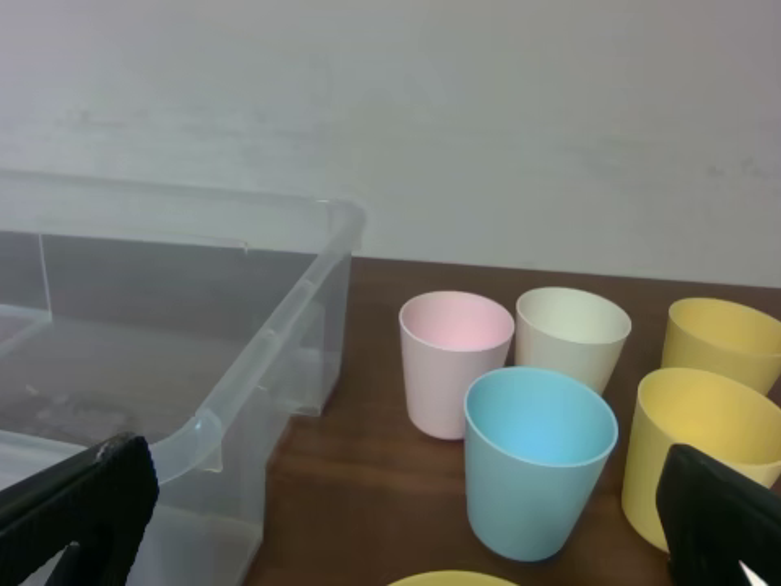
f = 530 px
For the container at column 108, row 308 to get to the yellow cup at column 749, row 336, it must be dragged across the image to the right.
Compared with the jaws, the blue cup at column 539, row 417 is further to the right in the image.
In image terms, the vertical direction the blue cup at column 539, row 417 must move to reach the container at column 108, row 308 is up.
